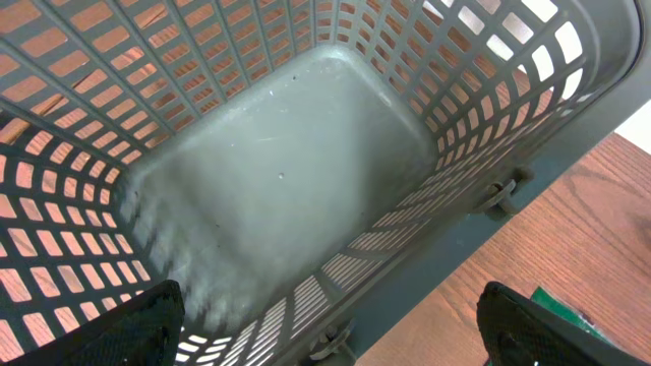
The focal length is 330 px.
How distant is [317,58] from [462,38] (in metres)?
0.192

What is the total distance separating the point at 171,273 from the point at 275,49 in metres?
0.285

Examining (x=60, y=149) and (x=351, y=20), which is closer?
(x=60, y=149)

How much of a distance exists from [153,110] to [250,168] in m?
0.121

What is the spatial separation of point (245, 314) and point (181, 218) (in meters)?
0.133

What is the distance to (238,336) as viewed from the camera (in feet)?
1.098

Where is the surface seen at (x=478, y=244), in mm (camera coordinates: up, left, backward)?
(-27, -66, -144)

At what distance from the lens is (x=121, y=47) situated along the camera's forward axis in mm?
262

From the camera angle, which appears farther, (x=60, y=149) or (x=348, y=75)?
(x=348, y=75)

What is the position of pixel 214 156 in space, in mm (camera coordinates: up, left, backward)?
(34, 138, -402)

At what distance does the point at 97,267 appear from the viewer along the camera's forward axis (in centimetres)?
30.2

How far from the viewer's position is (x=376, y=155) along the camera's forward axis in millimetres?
414

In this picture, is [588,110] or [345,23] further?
[345,23]

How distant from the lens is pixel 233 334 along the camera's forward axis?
1.168 feet

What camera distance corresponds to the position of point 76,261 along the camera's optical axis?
0.934 feet

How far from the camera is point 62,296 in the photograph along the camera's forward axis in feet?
0.819

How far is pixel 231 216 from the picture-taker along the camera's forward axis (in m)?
0.387

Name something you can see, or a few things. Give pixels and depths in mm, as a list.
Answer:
- green packet (557,304): 402 mm
- grey basket (275,174): 401 mm
